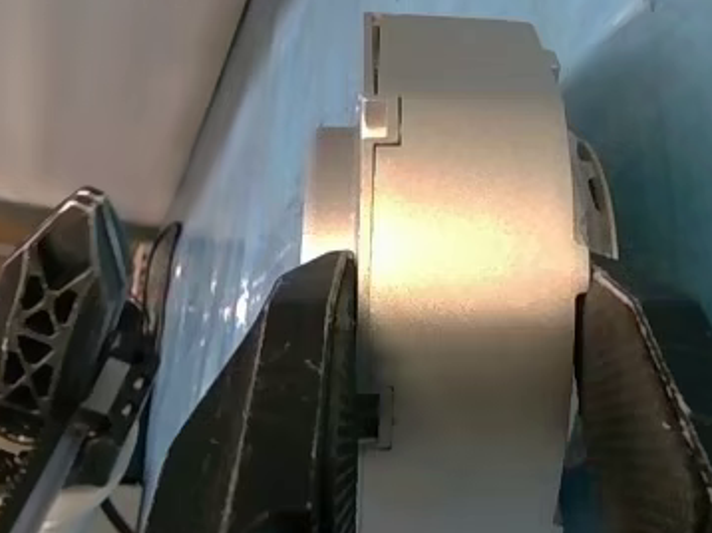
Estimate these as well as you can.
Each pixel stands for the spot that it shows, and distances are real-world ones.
**How far is the point at (450, 209) located from the point at (275, 237)? Reply in plain English.**
Somewhere around 13.2 inches.

**Which sits in front relative to the camera, the point at (450, 209) or the point at (94, 293)? Reply in plain English.**
It's the point at (450, 209).

**The housing @ (460, 185) is how far from the camera? Reply in plain English.**
About 3.7 inches from the camera.

**Estimate the true distance between the housing @ (460, 185) and the point at (108, 287). Reply in plain English.**
That's roughly 6.3 inches.

**Find the distance between the point at (593, 70) and the camera. Reply in plain English.**
5.9 inches from the camera.

**I'd like the distance from the camera to the point at (388, 412). Reply in plain English.**
3.6 inches, roughly.

